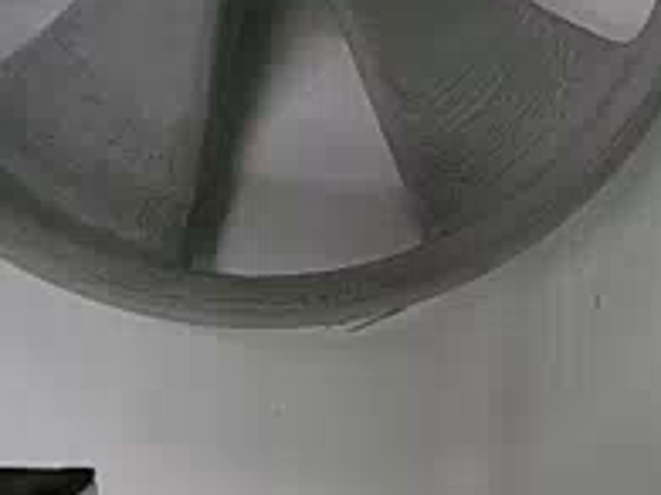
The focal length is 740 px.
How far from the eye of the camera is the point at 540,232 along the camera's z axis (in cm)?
21.4

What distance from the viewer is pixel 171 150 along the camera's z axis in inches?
9.68

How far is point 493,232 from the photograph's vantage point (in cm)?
21.4

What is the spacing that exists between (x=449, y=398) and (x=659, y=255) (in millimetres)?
91

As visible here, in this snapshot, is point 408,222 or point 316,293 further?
point 408,222

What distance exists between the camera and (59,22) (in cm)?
24.6

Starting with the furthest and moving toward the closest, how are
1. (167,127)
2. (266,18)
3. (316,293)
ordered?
(266,18), (167,127), (316,293)

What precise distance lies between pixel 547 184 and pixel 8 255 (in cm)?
15.8

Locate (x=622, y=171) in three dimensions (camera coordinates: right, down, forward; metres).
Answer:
(0.106, -0.028, 0.253)

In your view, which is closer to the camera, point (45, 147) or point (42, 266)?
point (42, 266)

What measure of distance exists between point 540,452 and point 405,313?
6.8 centimetres

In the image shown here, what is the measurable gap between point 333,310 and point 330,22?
10.8 cm

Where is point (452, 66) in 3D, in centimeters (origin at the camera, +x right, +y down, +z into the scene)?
(4.0, -6.0, 23.5)

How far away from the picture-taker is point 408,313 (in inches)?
10.14

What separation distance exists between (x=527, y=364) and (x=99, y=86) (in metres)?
0.169

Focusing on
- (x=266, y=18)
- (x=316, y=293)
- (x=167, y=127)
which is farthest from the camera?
(x=266, y=18)

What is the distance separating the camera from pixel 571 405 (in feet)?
0.820

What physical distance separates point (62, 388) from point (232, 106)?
0.112m

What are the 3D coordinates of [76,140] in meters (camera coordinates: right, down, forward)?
(-0.079, -0.034, 0.247)

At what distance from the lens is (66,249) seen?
22.5cm

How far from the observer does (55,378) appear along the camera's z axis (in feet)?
0.885

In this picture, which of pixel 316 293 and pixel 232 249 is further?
pixel 232 249

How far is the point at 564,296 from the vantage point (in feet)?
0.827
